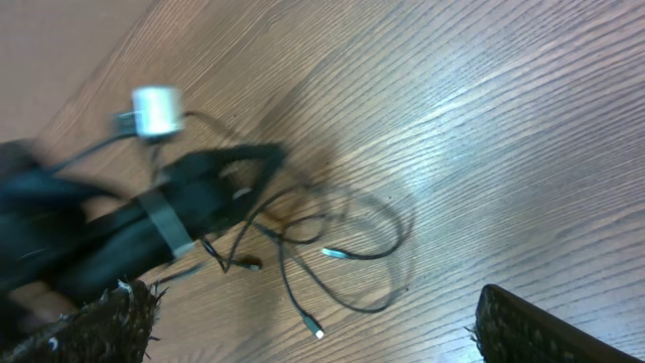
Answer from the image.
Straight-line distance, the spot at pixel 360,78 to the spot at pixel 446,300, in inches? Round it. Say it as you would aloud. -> Eleven inches.
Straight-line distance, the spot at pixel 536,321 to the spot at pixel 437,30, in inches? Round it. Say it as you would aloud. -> Thirteen inches.
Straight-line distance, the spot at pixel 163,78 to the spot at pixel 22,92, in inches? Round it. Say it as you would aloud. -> Eleven inches.
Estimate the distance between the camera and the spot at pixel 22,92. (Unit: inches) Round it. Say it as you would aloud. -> Twenty-three inches.
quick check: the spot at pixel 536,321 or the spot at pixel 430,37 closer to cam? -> The spot at pixel 536,321.
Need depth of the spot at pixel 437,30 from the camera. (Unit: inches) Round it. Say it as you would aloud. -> Thirteen inches.
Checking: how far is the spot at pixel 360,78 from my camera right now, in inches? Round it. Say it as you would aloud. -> Fifteen inches.
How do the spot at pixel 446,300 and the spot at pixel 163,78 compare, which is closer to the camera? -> The spot at pixel 446,300.
